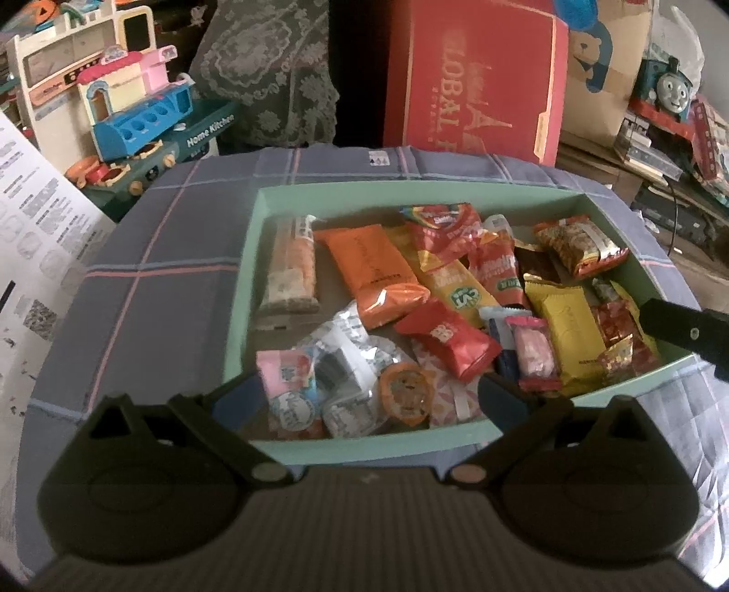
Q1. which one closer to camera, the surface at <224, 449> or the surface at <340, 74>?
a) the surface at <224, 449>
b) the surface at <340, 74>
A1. a)

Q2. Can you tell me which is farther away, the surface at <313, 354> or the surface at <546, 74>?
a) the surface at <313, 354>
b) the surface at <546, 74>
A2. b)

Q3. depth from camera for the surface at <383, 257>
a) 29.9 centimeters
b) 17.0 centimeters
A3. a)

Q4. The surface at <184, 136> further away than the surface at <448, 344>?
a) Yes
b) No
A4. a)

